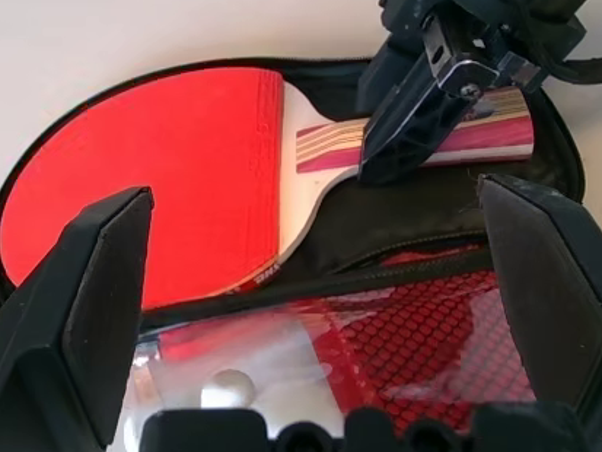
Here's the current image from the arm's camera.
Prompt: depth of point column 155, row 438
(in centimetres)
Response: 6.6

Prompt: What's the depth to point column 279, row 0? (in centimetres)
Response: 35.8

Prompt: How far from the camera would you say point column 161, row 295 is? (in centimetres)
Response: 22.9

